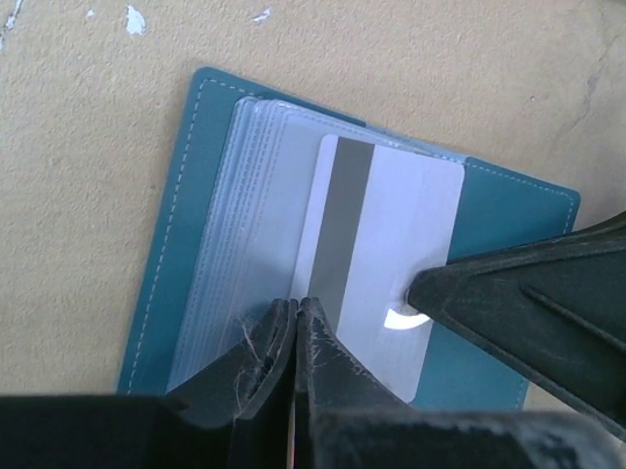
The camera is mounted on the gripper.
Measured from the camera, the point at x=79, y=17 is 129 millimeters away.
Relative to the camera, the point at x=8, y=374 sits at a depth of 136 millimeters.
The point at x=245, y=405 sits 71 millimeters from the camera.
